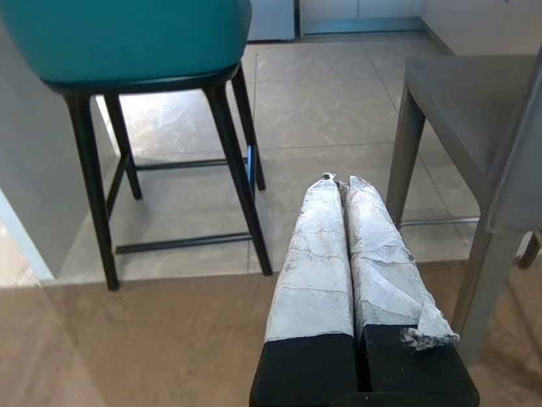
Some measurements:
Pixel (495, 35) is at a depth of 1.6m.
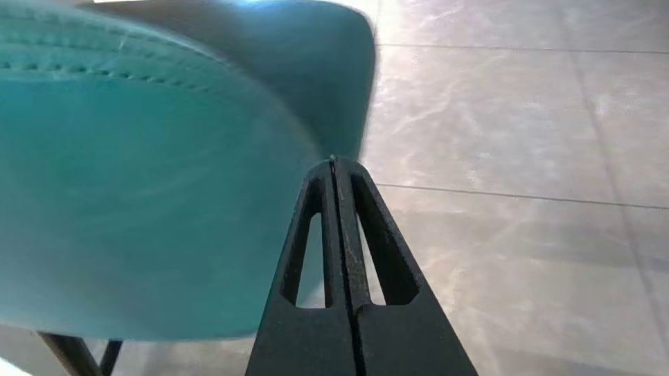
Pixel (608, 54) is at a depth of 1.4m.
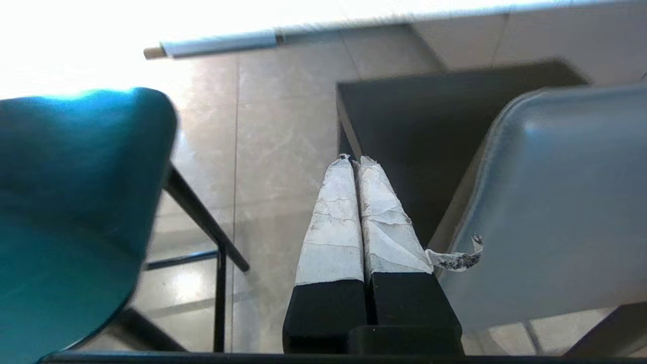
Pixel (291, 153) is at a depth of 1.3m.
